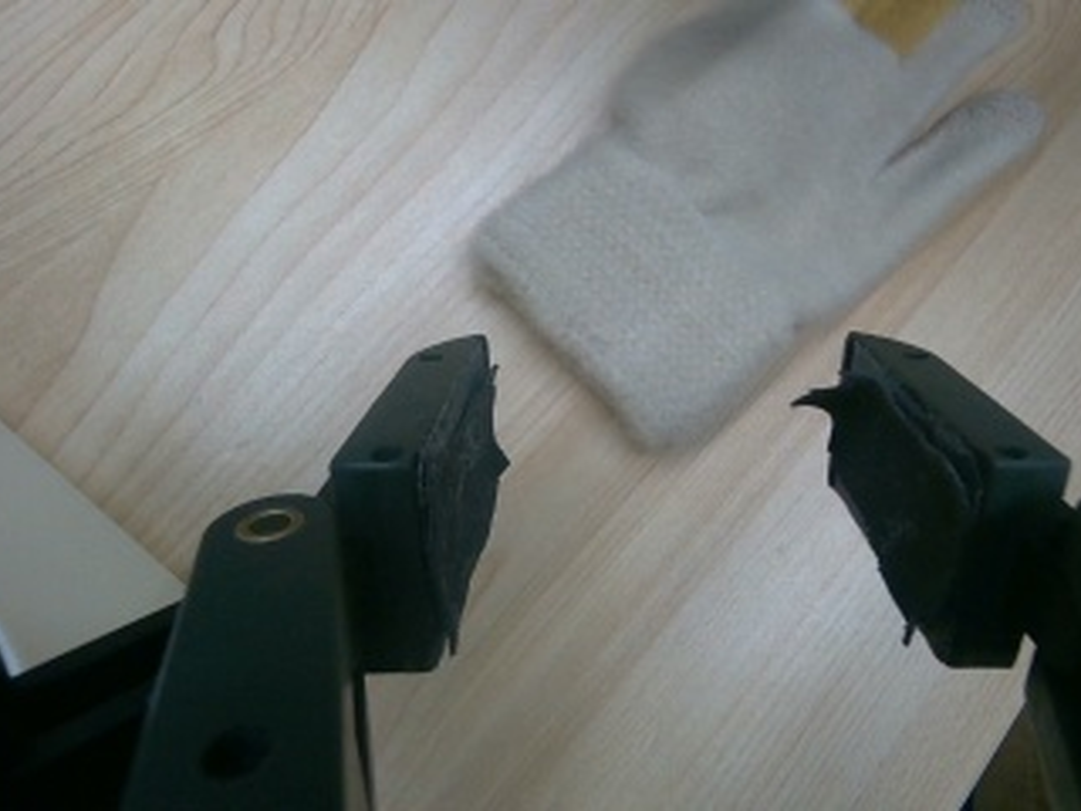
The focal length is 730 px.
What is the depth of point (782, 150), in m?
0.193
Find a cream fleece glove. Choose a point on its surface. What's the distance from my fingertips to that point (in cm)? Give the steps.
Where the fingertips would meet: pixel (685, 447), depth ≈ 11.2 cm
Cream fleece glove: pixel (714, 228), depth ≈ 18.7 cm
Forward = object depth − fingertip depth = 18.7 − 11.2 = 7.5 cm
Right of the fingertips ≈ 1.5 cm
Down from the fingertips ≈ -5.2 cm
Total distance = √(forward² + right² + down²) = √(7.5² + 1.5² + (-5.2)²) = 9.2 cm
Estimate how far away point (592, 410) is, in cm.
18.8
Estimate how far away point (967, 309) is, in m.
0.211
